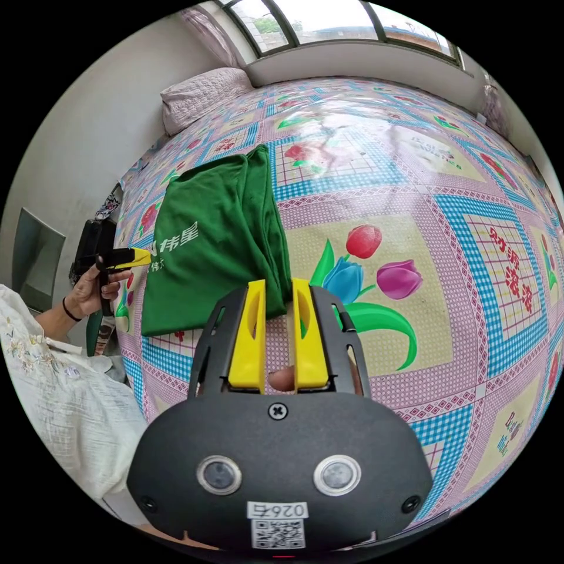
As far as I can tell, the surface at <321, 173> is 24.4 cm from the camera.
Between the surface at <402, 402> and the surface at <337, 220>, the one lying at greater depth is the surface at <337, 220>.
The z-distance from the camera to the surface at <222, 373> is 6.1 cm.
From the lens, the surface at <185, 200> is about 31.5 cm away.
The distance between the lens and the surface at <169, 248> is 28.3 cm.
